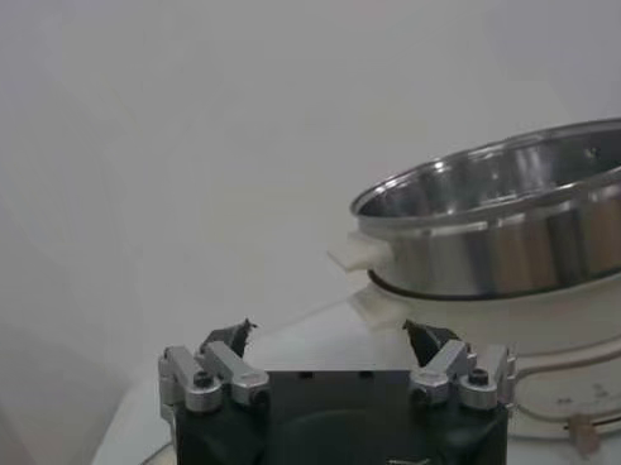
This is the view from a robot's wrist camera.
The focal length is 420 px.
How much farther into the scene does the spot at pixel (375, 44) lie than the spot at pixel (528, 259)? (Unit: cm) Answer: 39.8 cm
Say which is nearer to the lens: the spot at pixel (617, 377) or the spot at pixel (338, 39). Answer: the spot at pixel (617, 377)
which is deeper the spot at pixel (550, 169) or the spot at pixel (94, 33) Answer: the spot at pixel (94, 33)
